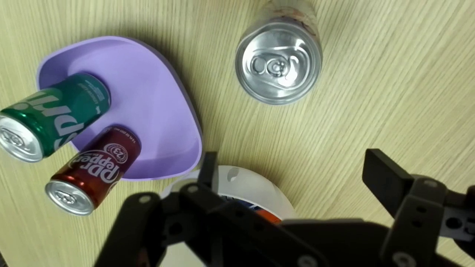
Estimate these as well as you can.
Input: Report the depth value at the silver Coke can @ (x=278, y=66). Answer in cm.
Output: 17.0 centimetres
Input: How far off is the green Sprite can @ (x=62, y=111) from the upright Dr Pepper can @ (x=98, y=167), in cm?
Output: 6.9 centimetres
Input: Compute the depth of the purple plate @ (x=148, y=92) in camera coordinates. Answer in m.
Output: 0.323 metres
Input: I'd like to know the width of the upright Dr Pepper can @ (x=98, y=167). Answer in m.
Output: 0.053 metres
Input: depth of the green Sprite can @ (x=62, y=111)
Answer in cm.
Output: 26.8 centimetres
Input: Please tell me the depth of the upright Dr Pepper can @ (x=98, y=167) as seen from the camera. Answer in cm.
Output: 29.8 centimetres
